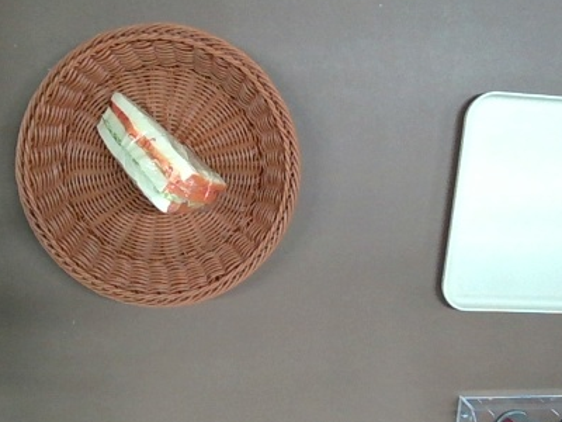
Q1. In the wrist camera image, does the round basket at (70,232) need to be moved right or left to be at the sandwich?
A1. right

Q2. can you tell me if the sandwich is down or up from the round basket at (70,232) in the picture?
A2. up

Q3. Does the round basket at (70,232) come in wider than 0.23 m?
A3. yes

